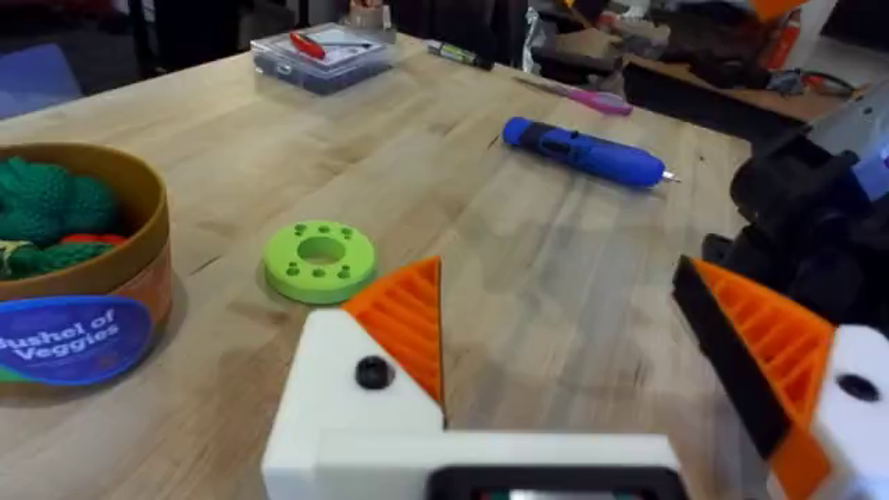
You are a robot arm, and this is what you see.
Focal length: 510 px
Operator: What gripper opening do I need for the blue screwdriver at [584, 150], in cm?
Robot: 4.4 cm
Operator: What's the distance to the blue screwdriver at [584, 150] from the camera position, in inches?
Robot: 24.7 in
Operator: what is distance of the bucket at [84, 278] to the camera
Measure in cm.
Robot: 24.6 cm
